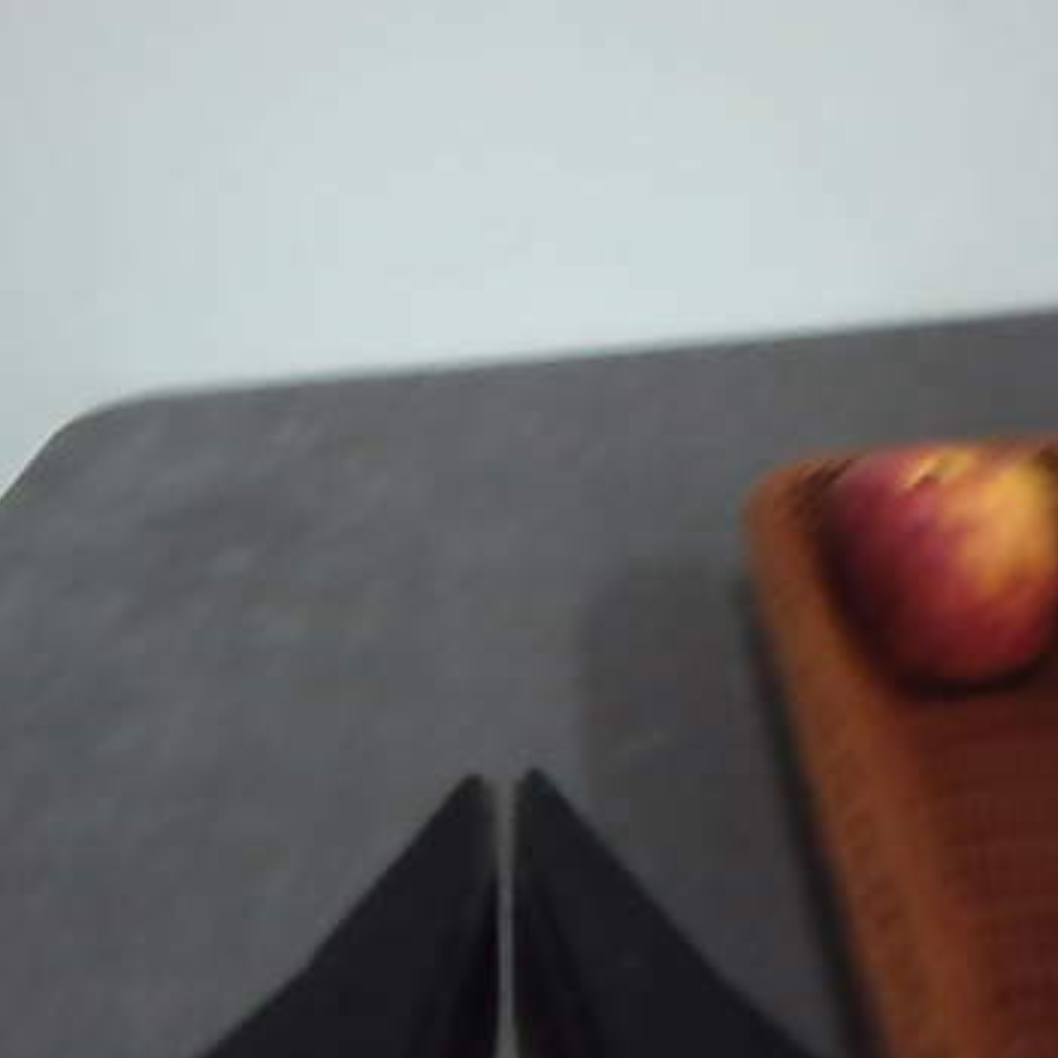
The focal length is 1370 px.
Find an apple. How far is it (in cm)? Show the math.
Pixel: (944, 530)
Opposite edges: (947, 445), (947, 681)
Apparent size = 681 - 445 = 236 px
Real size ≈ 7.2 cm
Distance from the camera = focal length × real size / apparent size = 1370 × 7.2 / 236 = 41.8 cm
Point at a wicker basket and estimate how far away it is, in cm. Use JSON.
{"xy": [1023, 832], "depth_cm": 36.9}
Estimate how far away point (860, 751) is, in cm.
33.6
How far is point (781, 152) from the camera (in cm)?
71.9
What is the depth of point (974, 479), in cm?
41.0
